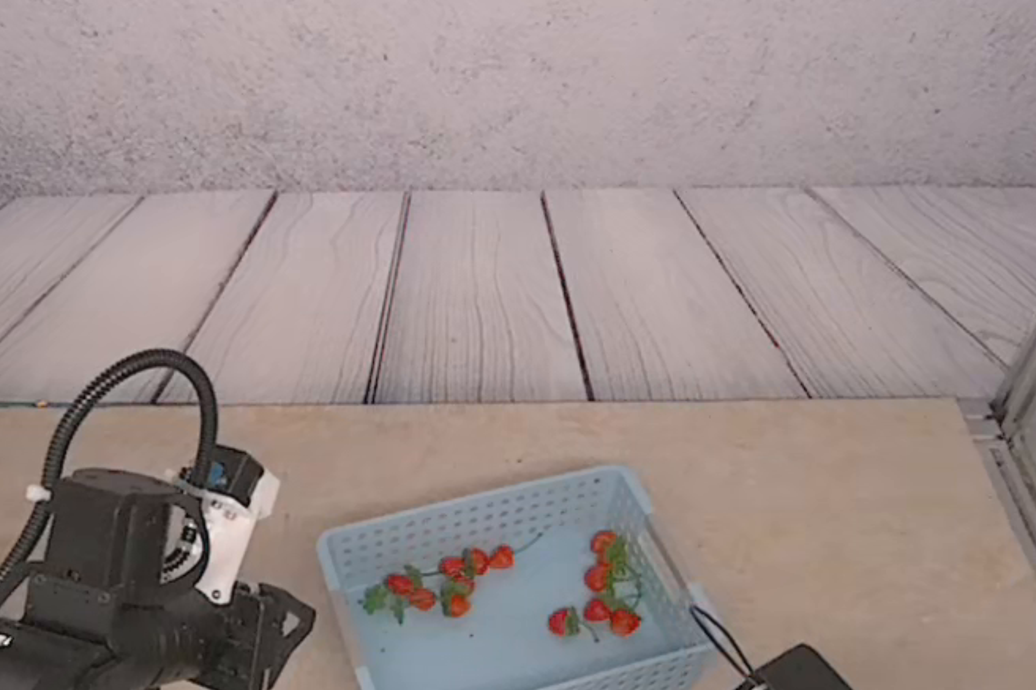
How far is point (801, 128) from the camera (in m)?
1.030
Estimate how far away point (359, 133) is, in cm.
104.3
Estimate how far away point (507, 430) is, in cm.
122.7
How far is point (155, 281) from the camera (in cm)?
114.8
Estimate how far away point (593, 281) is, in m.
1.152
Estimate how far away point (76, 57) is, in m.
0.981
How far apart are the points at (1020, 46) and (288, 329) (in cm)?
68.4
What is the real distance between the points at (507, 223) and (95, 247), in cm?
38.8
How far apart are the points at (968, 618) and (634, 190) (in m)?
0.489
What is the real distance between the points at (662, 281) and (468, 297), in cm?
18.8
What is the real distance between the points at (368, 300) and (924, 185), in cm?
52.1
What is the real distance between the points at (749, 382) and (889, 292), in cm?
16.1
